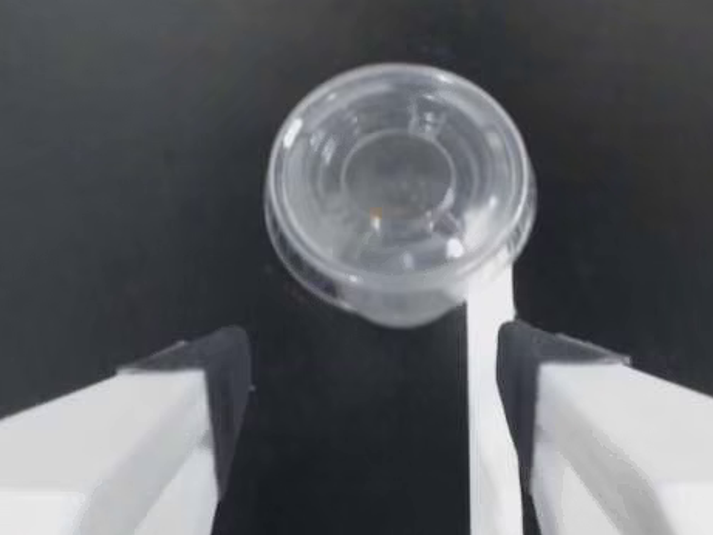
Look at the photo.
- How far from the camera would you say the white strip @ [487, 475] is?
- It's roughly 16.3 cm from the lens.
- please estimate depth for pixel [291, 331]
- Depth: 17.6 cm.
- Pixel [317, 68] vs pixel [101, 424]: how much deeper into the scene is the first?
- Depth difference is 11.7 cm.
